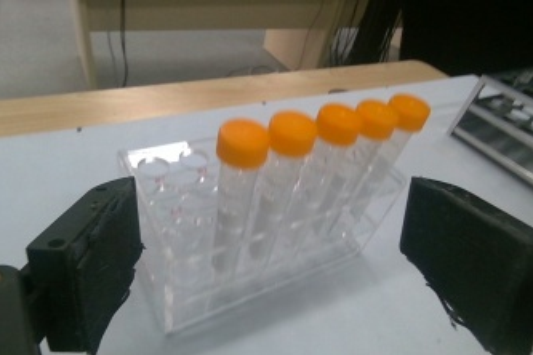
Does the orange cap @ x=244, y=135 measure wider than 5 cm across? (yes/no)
no

